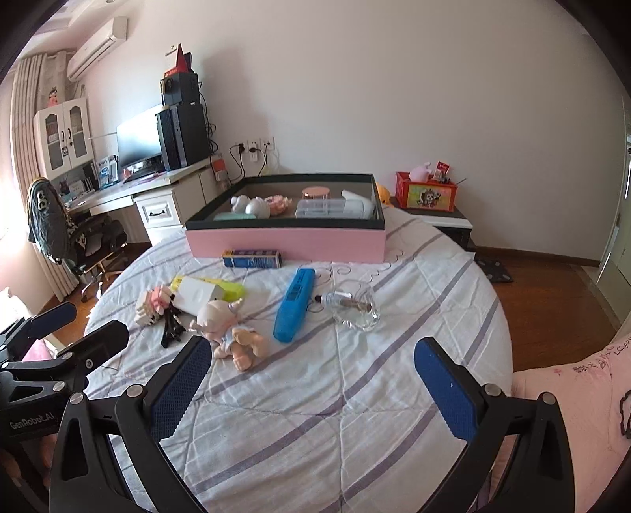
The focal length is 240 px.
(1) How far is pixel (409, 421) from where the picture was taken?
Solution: It's roughly 138 mm from the lens.
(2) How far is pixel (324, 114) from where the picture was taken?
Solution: It's roughly 1194 mm from the lens.
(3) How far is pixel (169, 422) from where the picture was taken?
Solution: It's roughly 62 mm from the lens.
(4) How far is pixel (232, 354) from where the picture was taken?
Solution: It's roughly 193 mm from the lens.
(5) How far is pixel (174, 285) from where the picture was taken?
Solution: It's roughly 274 mm from the lens.
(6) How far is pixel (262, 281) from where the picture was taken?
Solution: It's roughly 291 mm from the lens.
